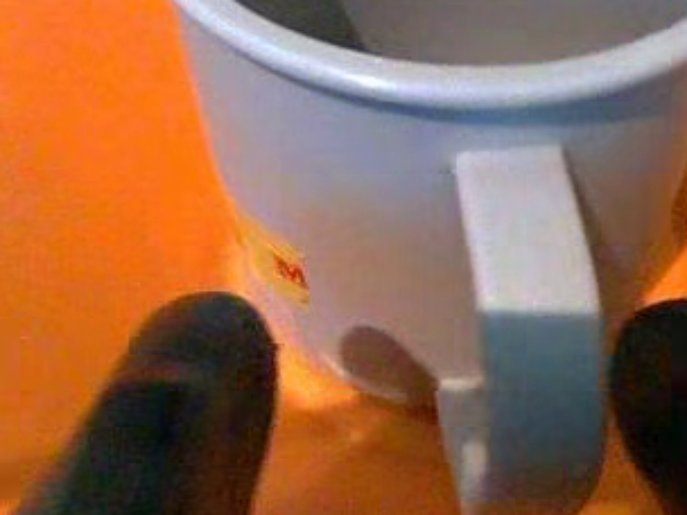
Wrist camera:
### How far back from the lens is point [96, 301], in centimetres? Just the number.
14

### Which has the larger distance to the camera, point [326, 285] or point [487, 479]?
point [326, 285]

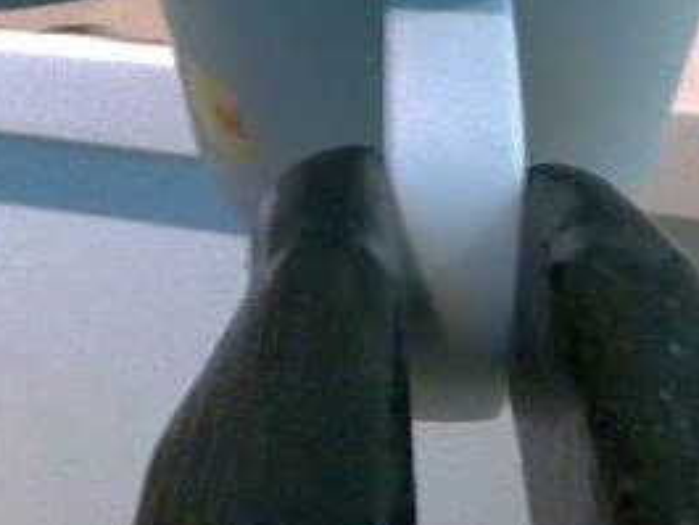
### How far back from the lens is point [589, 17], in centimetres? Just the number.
10

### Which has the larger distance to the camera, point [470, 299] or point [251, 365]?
point [470, 299]

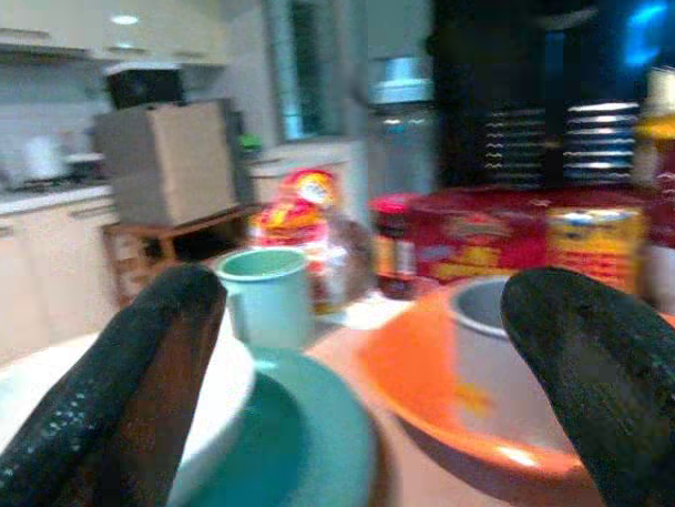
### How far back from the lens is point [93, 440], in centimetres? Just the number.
5

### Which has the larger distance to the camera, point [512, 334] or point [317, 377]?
point [317, 377]

